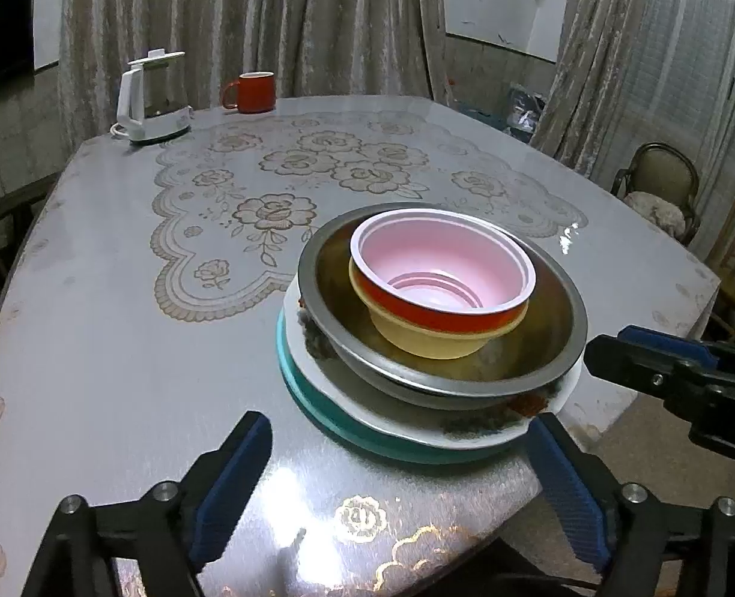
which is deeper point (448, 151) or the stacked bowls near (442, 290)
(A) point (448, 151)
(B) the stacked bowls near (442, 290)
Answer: A
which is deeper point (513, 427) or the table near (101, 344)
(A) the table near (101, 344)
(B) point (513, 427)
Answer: A
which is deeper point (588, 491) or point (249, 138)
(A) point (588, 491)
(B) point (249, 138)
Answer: B
